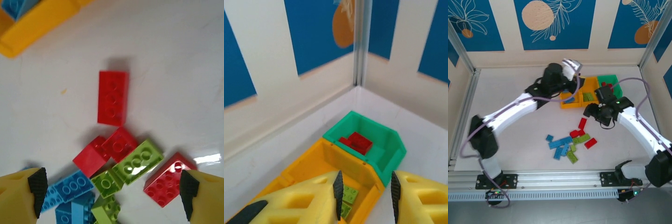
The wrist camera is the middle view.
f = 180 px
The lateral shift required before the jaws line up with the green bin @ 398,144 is 0.085m to the right.
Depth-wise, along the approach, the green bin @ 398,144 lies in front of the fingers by 0.318m.
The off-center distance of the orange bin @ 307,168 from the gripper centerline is 0.131m to the left.
